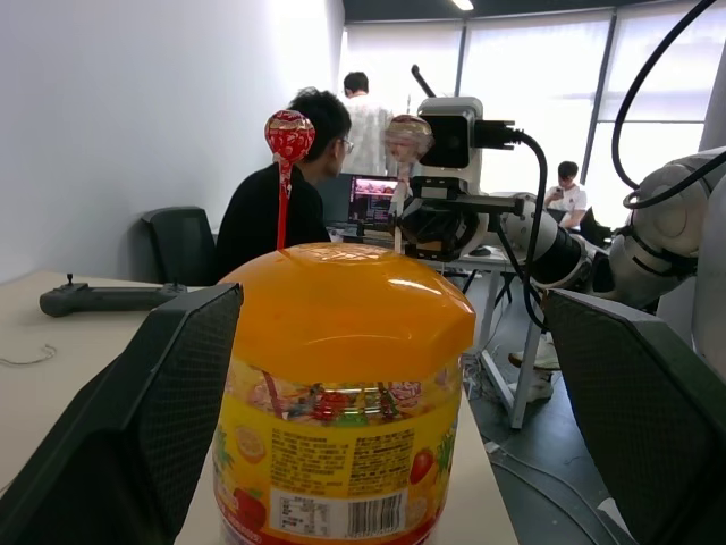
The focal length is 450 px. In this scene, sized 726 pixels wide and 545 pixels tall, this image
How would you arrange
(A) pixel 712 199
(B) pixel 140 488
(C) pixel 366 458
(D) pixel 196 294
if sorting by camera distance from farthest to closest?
(A) pixel 712 199 > (C) pixel 366 458 > (D) pixel 196 294 > (B) pixel 140 488

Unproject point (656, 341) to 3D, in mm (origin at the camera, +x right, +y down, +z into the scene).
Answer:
(46, 10, 68)

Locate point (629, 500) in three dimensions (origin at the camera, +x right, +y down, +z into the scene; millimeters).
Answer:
(43, 37, 72)

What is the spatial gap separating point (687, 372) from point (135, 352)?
8.0 cm

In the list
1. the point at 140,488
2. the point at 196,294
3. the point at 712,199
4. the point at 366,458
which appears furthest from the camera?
the point at 712,199

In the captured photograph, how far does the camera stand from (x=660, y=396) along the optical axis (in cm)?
6.4

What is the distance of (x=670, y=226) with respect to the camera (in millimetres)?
361

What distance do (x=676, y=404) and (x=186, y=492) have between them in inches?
2.93

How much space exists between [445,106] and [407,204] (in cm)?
7.7

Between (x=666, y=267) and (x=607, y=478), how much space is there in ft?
1.243

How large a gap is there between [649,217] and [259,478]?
1.208 feet

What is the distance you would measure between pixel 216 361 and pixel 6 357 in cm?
64.8

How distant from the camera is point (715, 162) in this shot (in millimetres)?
329

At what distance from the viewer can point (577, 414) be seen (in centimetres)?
8.9

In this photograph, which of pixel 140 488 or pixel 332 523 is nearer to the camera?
pixel 140 488

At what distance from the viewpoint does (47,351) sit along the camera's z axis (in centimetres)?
59.1

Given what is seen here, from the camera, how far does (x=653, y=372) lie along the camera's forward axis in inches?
2.59

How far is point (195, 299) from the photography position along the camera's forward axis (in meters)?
0.083

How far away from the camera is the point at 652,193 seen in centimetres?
36.3

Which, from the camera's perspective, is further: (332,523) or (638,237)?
(638,237)

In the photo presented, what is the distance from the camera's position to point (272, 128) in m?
0.263

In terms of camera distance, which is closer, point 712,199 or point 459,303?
point 459,303

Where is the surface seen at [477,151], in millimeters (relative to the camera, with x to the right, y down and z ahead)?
(89, -96, 347)
